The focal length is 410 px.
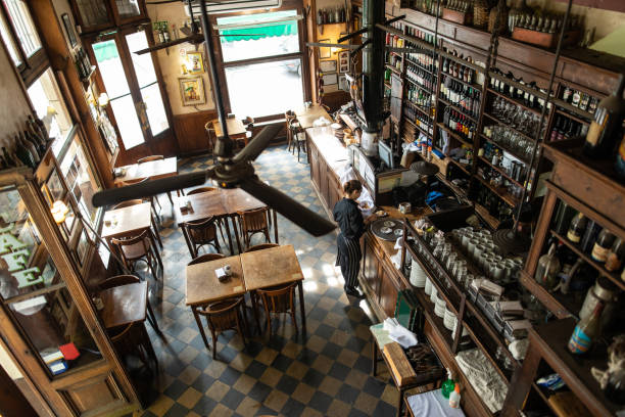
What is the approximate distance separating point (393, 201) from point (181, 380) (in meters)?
3.67

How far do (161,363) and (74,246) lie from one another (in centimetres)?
192

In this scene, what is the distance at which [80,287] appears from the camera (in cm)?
390

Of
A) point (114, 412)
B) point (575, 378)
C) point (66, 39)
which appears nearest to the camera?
point (575, 378)

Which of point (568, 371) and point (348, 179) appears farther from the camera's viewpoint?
point (348, 179)

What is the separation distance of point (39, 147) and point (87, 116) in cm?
230

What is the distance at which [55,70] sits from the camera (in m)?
6.08

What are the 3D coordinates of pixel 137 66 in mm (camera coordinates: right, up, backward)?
(-3867, 3123, -8961)

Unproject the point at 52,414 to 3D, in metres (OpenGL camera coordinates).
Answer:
(-2.82, -2.23, -4.40)

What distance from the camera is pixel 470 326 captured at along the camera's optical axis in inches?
132

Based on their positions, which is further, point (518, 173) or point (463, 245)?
point (518, 173)

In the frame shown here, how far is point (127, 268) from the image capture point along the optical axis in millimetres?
6410

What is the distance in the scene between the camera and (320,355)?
5.32m

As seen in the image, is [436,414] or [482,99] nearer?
[436,414]

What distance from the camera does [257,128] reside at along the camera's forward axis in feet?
35.0

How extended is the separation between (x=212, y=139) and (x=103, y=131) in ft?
10.3

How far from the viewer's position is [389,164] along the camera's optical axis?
5609mm

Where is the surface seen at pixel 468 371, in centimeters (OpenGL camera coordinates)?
(134, -140, -350)

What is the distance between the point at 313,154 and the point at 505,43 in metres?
4.31

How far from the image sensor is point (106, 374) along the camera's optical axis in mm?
4512

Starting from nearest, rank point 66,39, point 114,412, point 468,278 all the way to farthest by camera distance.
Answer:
point 468,278
point 114,412
point 66,39

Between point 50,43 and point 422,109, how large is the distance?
6.10 m

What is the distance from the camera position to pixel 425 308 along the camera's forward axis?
4.16 metres
